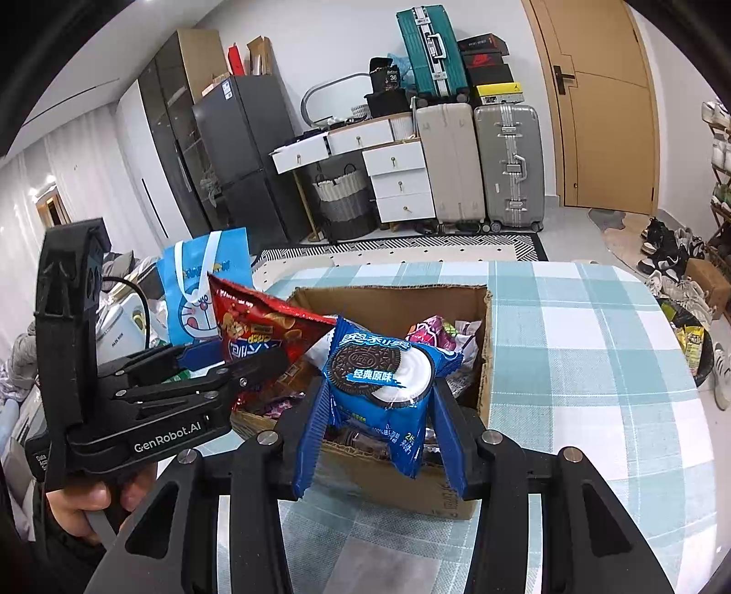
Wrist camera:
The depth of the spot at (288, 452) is 74 mm.
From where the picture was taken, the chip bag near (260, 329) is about 177 mm away.
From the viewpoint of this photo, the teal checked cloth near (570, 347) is 296 mm away.
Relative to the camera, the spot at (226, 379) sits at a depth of 128 mm.
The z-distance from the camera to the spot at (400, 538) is 186 mm.
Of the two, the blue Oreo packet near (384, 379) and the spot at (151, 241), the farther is the spot at (151, 241).
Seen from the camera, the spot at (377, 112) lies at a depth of 1649 mm.
